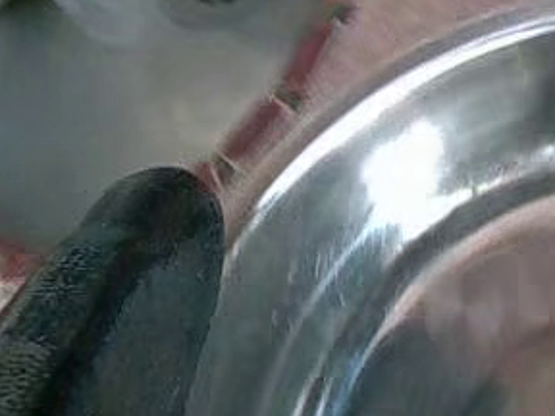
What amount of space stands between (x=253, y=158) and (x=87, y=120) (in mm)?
279

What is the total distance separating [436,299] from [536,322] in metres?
0.02

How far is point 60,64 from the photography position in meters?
0.45

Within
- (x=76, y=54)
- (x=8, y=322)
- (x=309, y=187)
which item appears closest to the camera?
(x=8, y=322)

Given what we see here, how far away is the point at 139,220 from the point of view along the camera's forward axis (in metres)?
0.09

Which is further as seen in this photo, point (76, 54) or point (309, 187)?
point (76, 54)

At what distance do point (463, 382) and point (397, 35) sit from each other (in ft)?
0.23

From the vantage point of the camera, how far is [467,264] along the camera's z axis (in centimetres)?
13.8

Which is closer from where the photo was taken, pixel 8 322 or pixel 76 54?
pixel 8 322

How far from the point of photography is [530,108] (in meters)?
0.13

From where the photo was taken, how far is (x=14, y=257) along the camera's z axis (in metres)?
0.20

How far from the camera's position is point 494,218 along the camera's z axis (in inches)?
5.37

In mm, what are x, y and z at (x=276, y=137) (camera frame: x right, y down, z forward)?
(0, -15, 167)

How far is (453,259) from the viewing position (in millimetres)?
138

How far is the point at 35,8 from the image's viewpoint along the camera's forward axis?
46.7cm

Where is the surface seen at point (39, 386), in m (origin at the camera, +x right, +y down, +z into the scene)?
(-0.018, 0.014, 0.066)

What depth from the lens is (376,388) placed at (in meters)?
0.14

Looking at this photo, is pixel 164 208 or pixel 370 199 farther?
pixel 370 199

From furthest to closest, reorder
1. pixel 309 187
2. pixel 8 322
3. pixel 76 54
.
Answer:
pixel 76 54 > pixel 309 187 > pixel 8 322

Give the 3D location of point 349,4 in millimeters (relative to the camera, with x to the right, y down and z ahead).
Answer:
(16, -45, 167)

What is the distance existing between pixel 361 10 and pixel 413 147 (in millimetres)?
47

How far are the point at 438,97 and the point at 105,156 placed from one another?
1.018 ft
